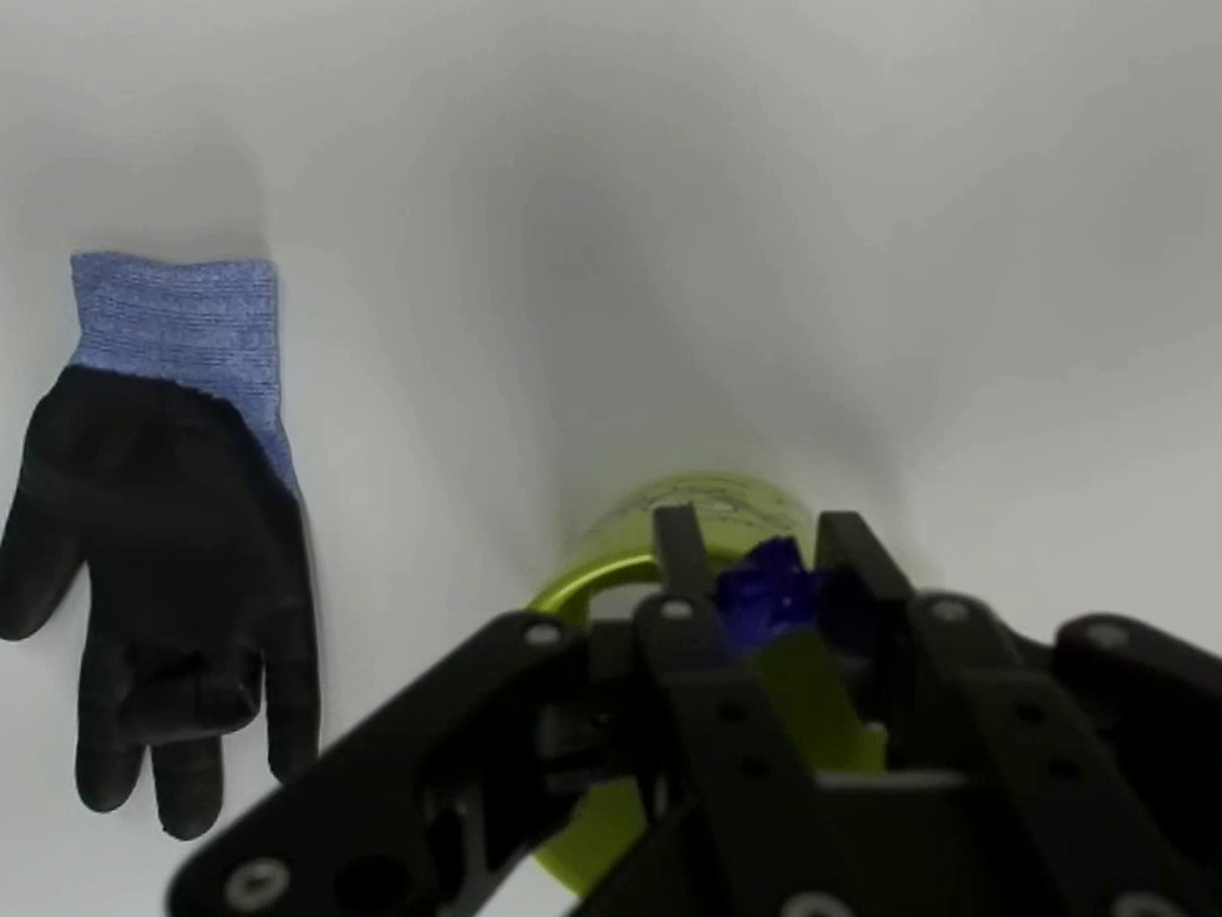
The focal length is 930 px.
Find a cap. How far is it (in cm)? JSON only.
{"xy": [766, 591], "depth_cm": 17.0}
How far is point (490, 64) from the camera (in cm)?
27.5
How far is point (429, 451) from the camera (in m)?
0.30
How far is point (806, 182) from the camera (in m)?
0.26
